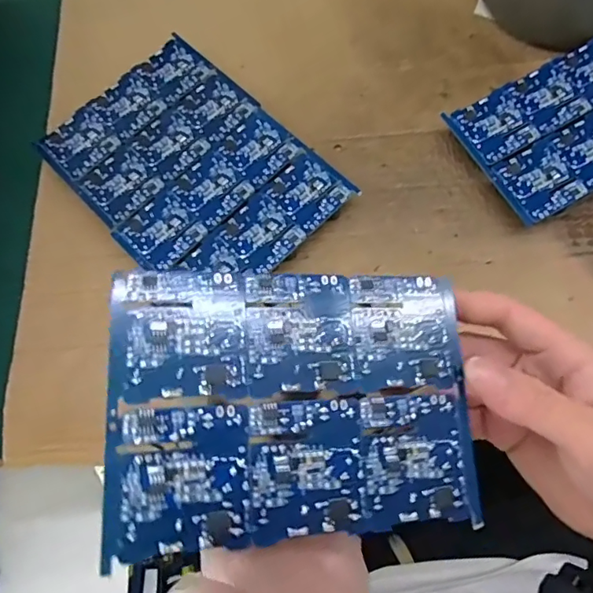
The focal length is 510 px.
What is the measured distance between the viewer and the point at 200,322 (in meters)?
0.186

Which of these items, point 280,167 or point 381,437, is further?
point 280,167

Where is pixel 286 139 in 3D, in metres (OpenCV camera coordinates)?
(-0.007, -0.108, 0.349)

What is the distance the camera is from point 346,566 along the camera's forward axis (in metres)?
0.215

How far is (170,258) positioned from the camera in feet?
1.080

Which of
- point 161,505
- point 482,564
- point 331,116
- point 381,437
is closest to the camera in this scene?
point 161,505

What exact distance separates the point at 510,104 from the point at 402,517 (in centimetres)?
28.2

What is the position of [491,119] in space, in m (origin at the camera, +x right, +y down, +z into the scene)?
(0.132, -0.119, 0.335)

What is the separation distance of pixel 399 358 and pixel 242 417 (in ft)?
0.215

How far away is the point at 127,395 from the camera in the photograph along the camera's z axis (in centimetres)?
17.3

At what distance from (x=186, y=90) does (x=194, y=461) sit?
28.9 cm

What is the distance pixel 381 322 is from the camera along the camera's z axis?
0.661 feet

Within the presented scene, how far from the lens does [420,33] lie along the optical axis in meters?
0.390

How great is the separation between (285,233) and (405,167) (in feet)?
0.325

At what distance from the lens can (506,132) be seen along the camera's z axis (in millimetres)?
331

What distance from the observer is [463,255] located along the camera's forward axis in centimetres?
32.8

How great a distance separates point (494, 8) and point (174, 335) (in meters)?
0.355

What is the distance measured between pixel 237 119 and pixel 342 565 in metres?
0.285

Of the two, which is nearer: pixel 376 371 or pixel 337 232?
pixel 376 371

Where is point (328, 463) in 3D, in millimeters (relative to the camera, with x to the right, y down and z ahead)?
(12, 60, 182)

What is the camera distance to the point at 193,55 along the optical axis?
382 mm

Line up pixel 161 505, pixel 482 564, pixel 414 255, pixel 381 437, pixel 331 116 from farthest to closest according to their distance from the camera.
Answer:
pixel 482 564 → pixel 331 116 → pixel 414 255 → pixel 381 437 → pixel 161 505

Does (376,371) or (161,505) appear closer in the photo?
(161,505)
